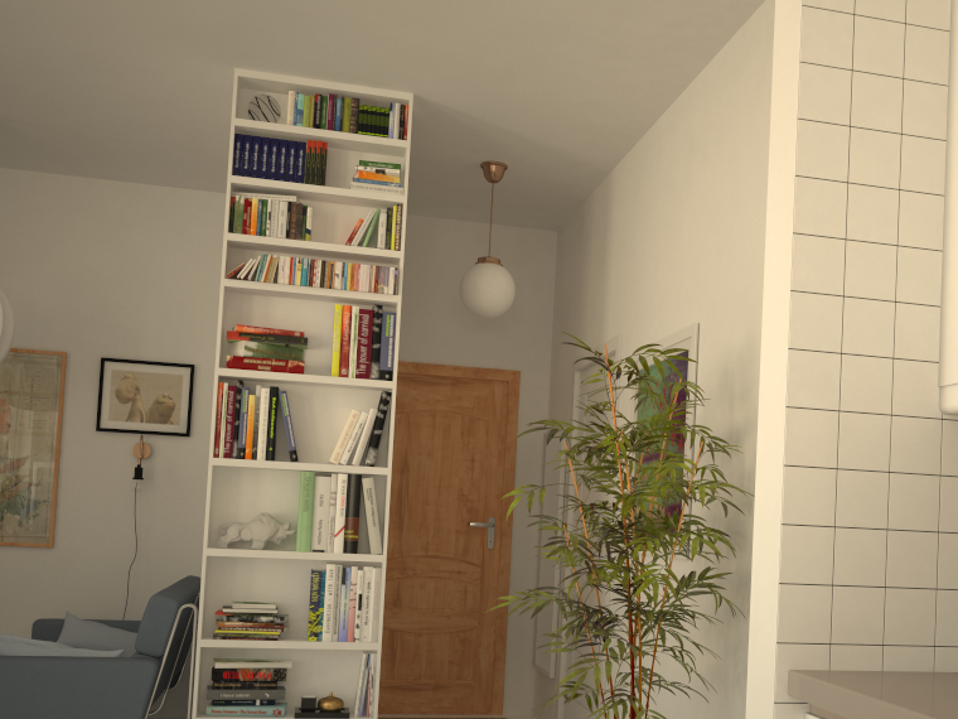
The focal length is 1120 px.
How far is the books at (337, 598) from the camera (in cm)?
463.0
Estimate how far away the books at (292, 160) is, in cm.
463.7
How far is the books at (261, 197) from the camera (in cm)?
460.7
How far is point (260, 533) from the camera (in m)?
4.443
